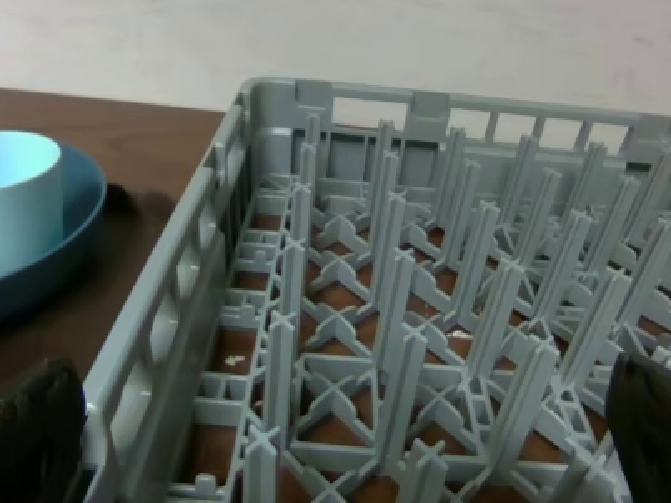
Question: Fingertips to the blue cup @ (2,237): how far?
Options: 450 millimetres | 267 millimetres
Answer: 267 millimetres

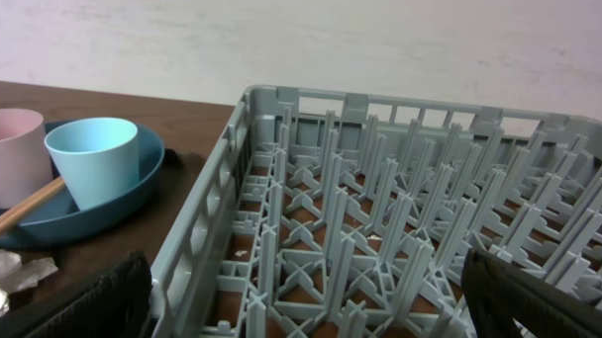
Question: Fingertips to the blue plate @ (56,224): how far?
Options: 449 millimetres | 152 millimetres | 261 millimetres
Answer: 261 millimetres

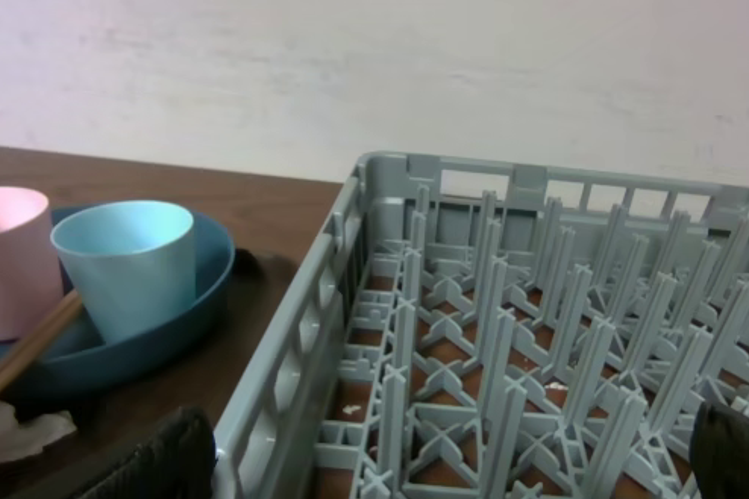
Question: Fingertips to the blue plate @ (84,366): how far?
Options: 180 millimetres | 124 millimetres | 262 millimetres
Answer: 262 millimetres

